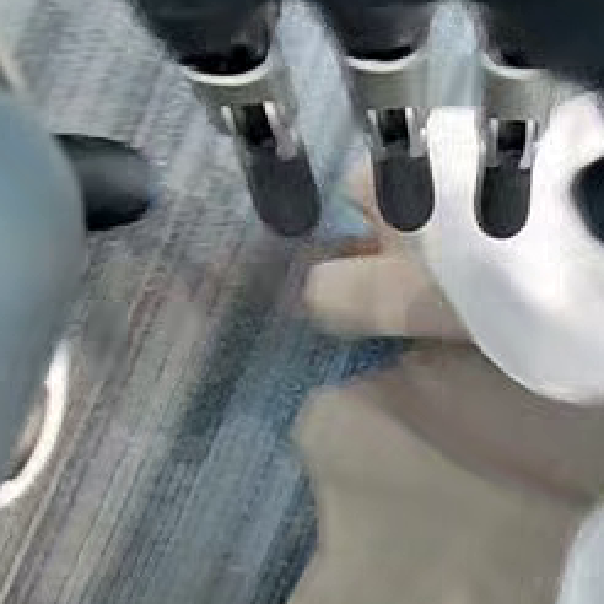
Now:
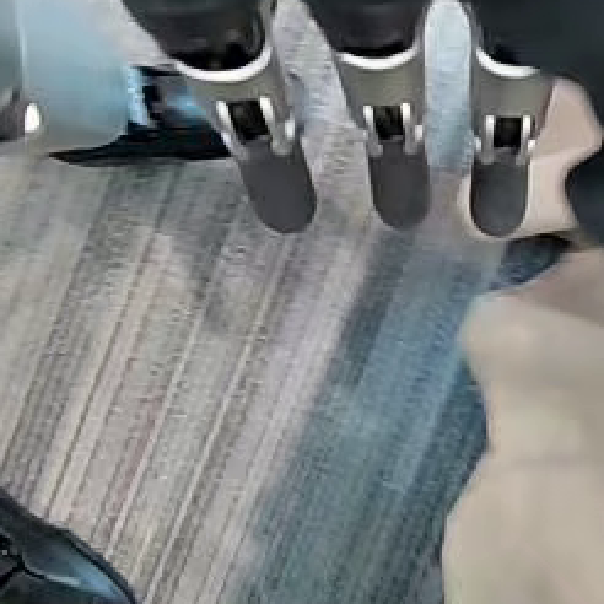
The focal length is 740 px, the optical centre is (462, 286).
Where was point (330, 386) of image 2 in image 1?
[172, 465]
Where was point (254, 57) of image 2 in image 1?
on the gripper
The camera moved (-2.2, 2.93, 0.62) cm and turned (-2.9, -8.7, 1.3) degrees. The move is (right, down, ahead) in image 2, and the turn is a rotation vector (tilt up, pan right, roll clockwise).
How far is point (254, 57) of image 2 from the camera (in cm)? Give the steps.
Match in image 1: it moves with the camera, so can't triangulate
Depth by eye ≈ 12.6 cm
